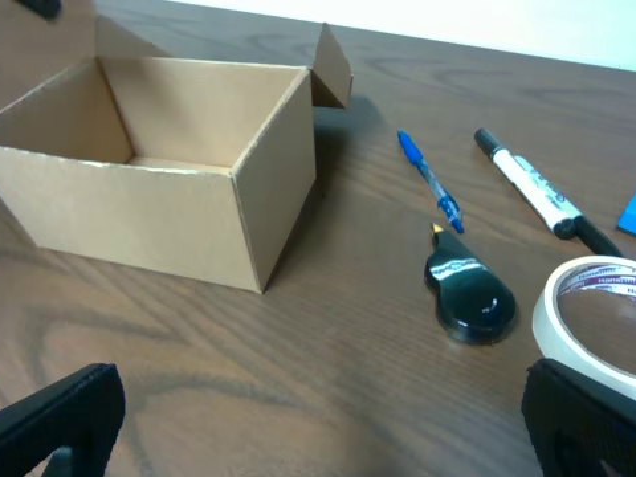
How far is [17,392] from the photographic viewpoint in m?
0.249

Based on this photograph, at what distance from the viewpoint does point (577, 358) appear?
0.224 metres

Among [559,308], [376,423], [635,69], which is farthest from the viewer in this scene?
[635,69]

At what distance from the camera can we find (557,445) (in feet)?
0.266

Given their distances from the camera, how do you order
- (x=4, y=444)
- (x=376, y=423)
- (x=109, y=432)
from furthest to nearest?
(x=376, y=423), (x=109, y=432), (x=4, y=444)

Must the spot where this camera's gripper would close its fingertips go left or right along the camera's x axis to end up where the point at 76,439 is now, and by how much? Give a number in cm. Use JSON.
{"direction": "left", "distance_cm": 4.6}

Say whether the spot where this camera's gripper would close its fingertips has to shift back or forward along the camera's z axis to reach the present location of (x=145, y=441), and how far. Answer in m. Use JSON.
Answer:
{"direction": "forward", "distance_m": 0.130}

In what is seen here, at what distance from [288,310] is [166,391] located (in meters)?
0.086

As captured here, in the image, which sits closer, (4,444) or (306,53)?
(4,444)

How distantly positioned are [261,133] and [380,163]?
16.8 centimetres

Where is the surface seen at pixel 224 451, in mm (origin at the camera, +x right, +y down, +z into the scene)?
(-48, 109, 220)

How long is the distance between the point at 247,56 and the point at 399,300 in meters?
0.444

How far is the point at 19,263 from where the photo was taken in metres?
0.325

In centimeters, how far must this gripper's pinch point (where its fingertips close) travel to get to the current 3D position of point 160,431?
17.2

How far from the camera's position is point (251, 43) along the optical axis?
619 millimetres

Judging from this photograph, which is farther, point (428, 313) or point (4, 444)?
point (428, 313)

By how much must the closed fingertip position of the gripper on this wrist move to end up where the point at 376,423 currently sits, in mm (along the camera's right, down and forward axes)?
(31, 63, 131)

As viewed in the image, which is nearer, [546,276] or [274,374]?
[274,374]

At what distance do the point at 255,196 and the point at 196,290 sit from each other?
0.285 ft

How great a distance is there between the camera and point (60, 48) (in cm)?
64.9

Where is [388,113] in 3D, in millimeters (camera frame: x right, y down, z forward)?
(75, -133, 454)

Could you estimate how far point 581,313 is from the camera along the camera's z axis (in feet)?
0.872

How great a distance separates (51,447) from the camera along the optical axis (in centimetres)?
7.4

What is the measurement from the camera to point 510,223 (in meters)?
0.326

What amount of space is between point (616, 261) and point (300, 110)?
226 mm

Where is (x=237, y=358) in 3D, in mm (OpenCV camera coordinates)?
(-48, 72, 258)

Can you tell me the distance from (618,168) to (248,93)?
12.68 inches
